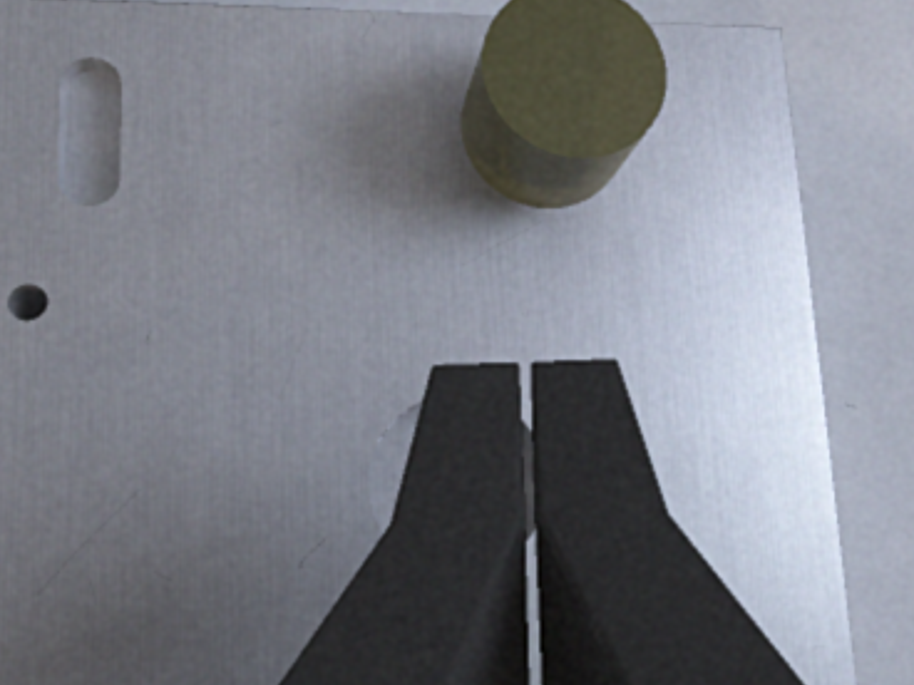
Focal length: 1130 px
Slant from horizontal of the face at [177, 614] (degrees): 0
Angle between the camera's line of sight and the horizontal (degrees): 76
